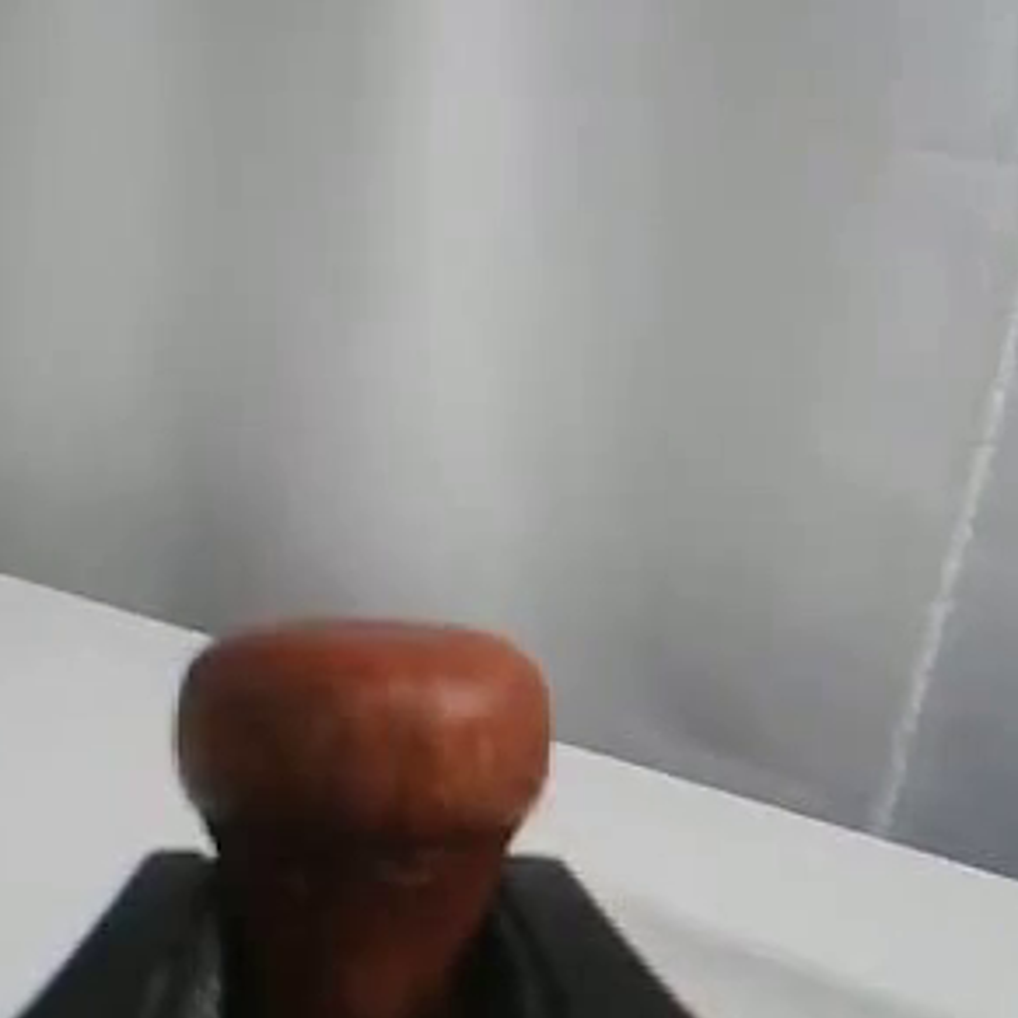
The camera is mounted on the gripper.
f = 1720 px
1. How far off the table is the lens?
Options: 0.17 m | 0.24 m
0.24 m
